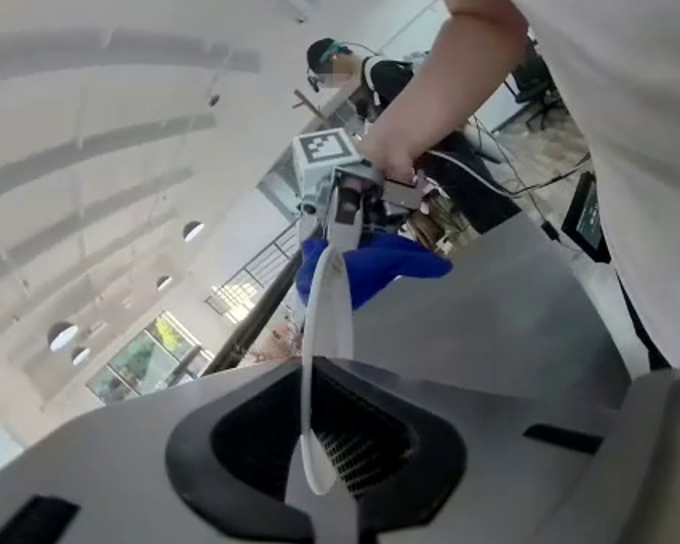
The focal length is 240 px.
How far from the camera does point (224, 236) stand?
17.184 ft

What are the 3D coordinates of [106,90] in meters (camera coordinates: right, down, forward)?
(-2.530, -1.959, 1.450)

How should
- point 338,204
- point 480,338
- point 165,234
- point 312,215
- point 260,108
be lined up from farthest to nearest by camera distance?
point 165,234 > point 260,108 > point 480,338 > point 312,215 > point 338,204

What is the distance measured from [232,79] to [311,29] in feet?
4.959

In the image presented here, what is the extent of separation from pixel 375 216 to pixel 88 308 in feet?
21.393

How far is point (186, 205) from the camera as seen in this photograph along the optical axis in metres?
4.800

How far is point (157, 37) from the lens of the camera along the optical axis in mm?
1353

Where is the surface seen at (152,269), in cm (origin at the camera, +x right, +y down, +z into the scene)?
(-474.7, 5.8, 510.8)

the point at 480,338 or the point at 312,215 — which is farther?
the point at 480,338

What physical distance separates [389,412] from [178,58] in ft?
11.694

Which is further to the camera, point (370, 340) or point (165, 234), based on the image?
point (165, 234)

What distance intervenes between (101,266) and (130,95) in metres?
3.659

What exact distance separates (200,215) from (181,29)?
157.61 inches

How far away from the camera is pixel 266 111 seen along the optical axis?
3.627 metres

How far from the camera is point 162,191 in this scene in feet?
12.901

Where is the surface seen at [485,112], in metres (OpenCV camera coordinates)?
(2.303, -2.314, 2.994)

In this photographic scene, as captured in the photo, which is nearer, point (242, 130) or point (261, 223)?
point (242, 130)

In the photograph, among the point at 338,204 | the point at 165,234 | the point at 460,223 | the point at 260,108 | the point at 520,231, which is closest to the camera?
the point at 338,204

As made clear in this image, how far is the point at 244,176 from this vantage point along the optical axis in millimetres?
4436

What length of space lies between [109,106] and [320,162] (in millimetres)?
3494

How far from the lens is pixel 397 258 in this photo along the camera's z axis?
24.4 centimetres

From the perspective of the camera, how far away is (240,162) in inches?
167.13

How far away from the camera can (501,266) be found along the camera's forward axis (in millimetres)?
567
